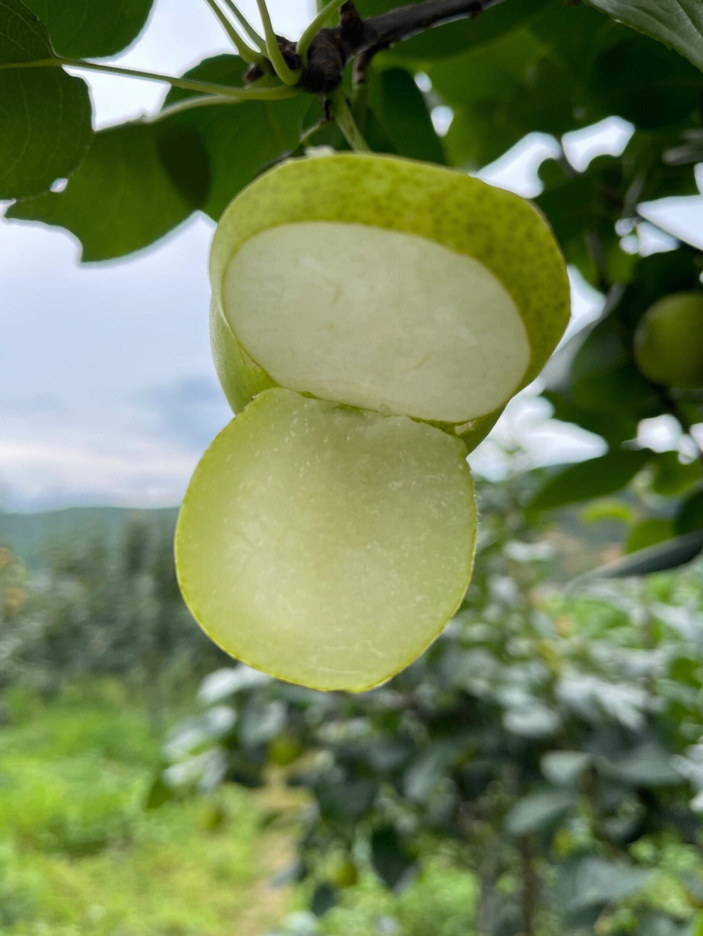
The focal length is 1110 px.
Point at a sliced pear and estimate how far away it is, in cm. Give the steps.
Position in the image: (386, 288)
Opposite edges: (213, 268), (566, 308)
Span in pixels = √((566 − 213)² + (308 − 268)²) = 355 px
Real span ≈ 7.3 cm
Distance from the camera = focal length × real span / span in pixels = 1110 × 7.3 / 355 = 22.8 cm
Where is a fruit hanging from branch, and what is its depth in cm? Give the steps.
Position in the image: (356, 408)
Opposite edges: (288, 678), (419, 164)
Span in pixels = √((419 − 288)² + (678 − 164)²) = 530 px
Real span ≈ 11.7 cm
Distance from the camera = focal length × real span / span in pixels = 1110 × 11.7 / 530 = 24.5 cm
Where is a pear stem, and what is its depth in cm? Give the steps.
Position in the image: (346, 121)
Opposite edges: (333, 91), (361, 151)
Span in pixels = √((361 − 333)² + (151 − 91)²) = 66 px
Real span ≈ 1.7 cm
Distance from the camera = focal length × real span / span in pixels = 1110 × 1.7 / 66 = 28.6 cm
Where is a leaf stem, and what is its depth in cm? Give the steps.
Position in the image: (157, 77)
Opposite edges: (0, 66), (269, 88)
Span in pixels = √((269 − 0)² + (88 − 66)²) = 270 px
Real span ≈ 7.0 cm
Distance from the camera = focal length × real span / span in pixels = 1110 × 7.0 / 270 = 28.8 cm
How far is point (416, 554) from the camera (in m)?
0.251
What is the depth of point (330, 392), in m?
0.254
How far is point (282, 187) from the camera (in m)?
0.221
